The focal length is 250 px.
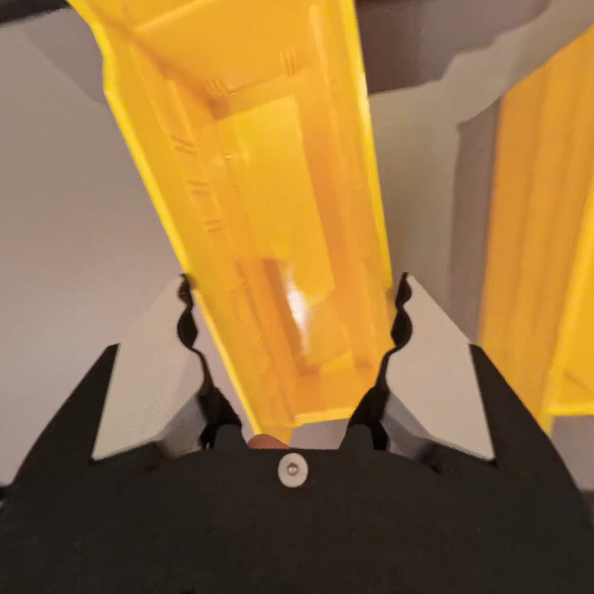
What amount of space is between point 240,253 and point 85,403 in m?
0.142

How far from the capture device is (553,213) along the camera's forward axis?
0.154 metres

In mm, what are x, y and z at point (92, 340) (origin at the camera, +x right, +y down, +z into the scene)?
(-261, 56, 318)

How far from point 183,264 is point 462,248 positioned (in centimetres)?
24.4

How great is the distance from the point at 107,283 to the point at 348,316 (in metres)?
0.274

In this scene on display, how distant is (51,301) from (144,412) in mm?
351

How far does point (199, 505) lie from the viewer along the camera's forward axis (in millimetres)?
45

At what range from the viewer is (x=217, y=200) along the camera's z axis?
0.571ft

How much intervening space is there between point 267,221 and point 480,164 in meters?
0.189

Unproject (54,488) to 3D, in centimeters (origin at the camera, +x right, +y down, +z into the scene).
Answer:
(-4.9, 3.8, 5.0)

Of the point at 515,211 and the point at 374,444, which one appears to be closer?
the point at 374,444

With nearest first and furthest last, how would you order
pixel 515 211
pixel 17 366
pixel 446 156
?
pixel 515 211, pixel 446 156, pixel 17 366

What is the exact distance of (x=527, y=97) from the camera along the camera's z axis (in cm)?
16.8

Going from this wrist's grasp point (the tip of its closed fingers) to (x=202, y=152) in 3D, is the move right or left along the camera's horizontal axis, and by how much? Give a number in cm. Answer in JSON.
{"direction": "left", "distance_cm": 6.3}

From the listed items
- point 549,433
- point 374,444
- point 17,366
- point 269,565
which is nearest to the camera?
point 269,565

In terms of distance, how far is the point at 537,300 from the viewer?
17.5cm

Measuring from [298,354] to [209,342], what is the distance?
114mm

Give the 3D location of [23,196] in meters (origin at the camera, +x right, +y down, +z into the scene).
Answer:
(-0.280, -0.103, 0.256)

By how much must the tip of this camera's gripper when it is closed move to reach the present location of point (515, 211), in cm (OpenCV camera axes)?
(16.7, -5.1, 3.8)

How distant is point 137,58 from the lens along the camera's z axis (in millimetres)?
123

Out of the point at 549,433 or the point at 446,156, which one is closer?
the point at 446,156

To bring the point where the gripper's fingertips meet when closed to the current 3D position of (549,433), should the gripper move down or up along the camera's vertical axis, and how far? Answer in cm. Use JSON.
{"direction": "down", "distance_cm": 18.1}

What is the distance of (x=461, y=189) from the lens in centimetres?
22.1

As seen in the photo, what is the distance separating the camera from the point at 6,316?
1.034 feet

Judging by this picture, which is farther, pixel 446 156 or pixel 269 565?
pixel 446 156

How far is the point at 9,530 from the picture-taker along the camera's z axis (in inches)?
1.76

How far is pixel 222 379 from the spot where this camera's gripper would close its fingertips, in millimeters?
230
